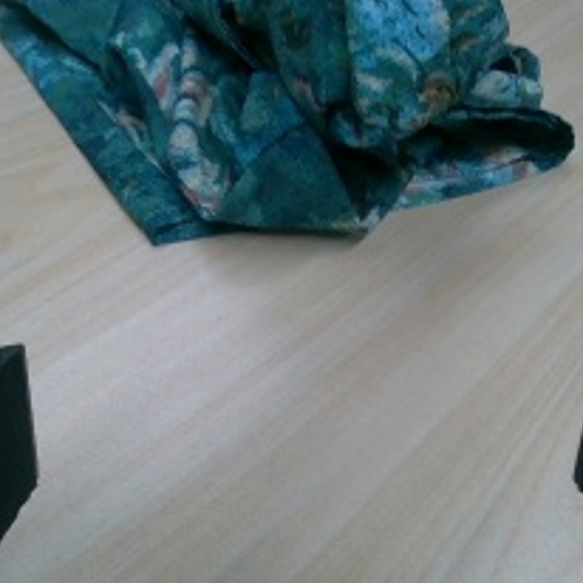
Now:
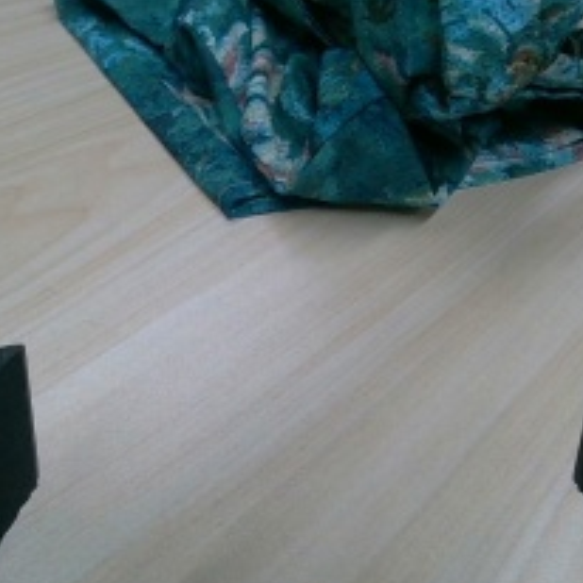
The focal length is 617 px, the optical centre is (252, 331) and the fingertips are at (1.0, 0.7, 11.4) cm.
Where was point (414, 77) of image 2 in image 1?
[330, 105]
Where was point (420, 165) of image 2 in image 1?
[344, 190]
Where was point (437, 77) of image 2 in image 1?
[350, 105]
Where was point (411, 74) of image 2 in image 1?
[326, 102]
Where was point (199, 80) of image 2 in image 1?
[133, 102]
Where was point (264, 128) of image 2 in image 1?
[190, 153]
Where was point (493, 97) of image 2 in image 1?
[406, 126]
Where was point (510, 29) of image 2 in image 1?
[420, 58]
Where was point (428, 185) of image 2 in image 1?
[354, 210]
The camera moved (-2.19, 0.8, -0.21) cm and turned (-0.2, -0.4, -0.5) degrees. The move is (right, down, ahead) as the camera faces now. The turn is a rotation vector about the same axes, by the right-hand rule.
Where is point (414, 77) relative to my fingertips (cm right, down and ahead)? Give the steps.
Same point in image 1: (330, 105)
Lens distortion: small
With the camera's turn undone = (330, 105) rotated by (0.2, 0.4, 0.5) degrees = (336, 103)
Shift in x = 336 - 414 = -78 px
Pixels from centre = 336 - 252 = 84 px
Depth = (focal length * move right - pixels from centre * move ahead) / shift = (617 * (-2.19) - 84 * (-0.21)) / (-78) = (-1351.23 - (-17.64)) / (-78) = -1333.59 / (-78) = 17.1 cm
Right of the camera = (x - centre x) * depth / focal length = (414 - 252) * 17.1 / 617 = 4.5 cm
Down from the camera = (y - centre y) * depth / focal length = (77 - 331) * 17.1 / 617 = -7.0 cm
From the fingertips = (right, down, depth) - fingertips = (4.5, -7.0, 17.1) - (1.0, 0.7, 11.4) = (3.5, -7.7, 5.7) cm
Is that point where the fingertips would close? no
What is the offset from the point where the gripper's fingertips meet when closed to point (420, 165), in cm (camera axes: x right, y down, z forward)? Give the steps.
Same point in image 1: (344, 190)
Lens distortion: small
With the camera's turn undone = (344, 190) rotated by (0.2, 0.4, 0.5) degrees = (350, 188)
Shift in x = 350 - 420 = -70 px
Pixels from centre = 350 - 252 = 98 px
Depth = (focal length * move right - pixels from centre * move ahead) / shift = (617 * (-2.19) - 98 * (-0.21)) / (-70) = (-1351.23 - (-20.58)) / (-70) = -1330.65 / (-70) = 19.0 cm
Right of the camera = (x - centre x) * depth / focal length = (420 - 252) * 19.0 / 617 = 5.2 cm
Down from the camera = (y - centre y) * depth / focal length = (165 - 331) * 19.0 / 617 = -5.1 cm
From the fingertips = (right, down, depth) - fingertips = (5.2, -5.1, 19.0) - (1.0, 0.7, 11.4) = (4.2, -5.8, 7.6) cm
Is that point where the fingertips would close? no
